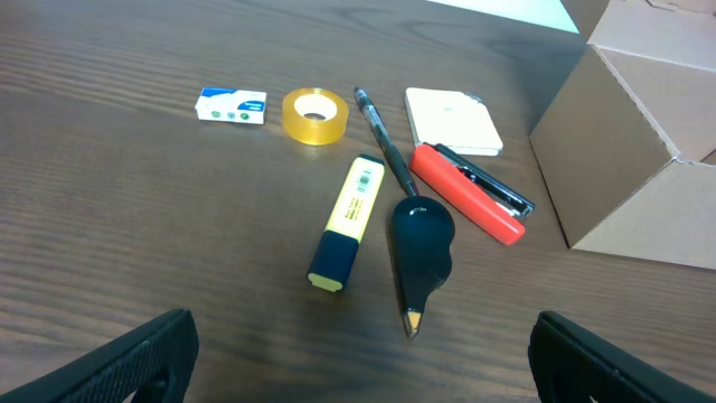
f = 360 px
- Taking rightward in the camera view as positive, is the sideways position of the white eraser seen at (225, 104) minus that of the gripper negative or positive?
- negative
- In the camera image, which side of the white eraser, left or right, is the one farther from the gripper?
- left
